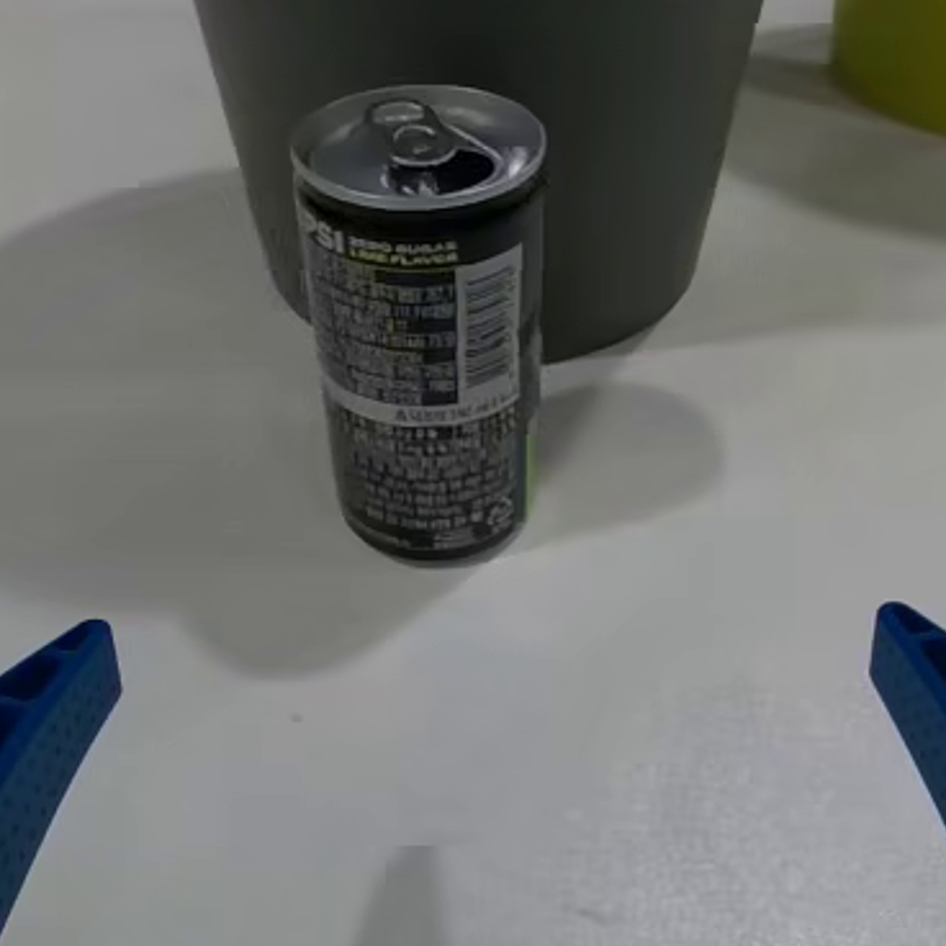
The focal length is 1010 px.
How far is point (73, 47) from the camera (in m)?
0.509
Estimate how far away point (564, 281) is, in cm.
29.7
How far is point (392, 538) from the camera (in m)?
0.248
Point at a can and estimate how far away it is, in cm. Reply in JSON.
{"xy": [420, 245], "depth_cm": 19.3}
